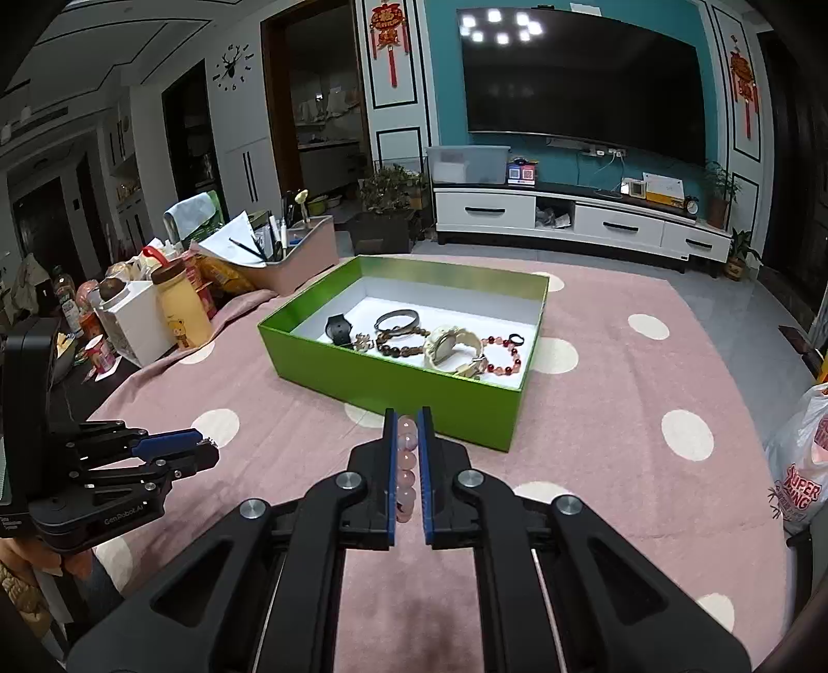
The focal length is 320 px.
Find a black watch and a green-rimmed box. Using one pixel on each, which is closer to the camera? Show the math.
Black watch: at (337, 328), depth ≈ 33.8 cm
Green-rimmed box: at (478, 412), depth ≈ 23.5 cm
Depths: 23.5 < 33.8
Closer to the camera: green-rimmed box
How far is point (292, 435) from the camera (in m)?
0.284
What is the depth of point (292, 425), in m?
0.295
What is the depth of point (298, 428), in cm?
29.1
